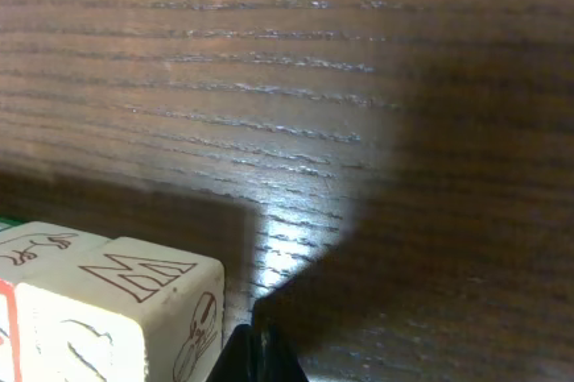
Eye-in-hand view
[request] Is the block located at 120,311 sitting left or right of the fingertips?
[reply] Left, no doubt.
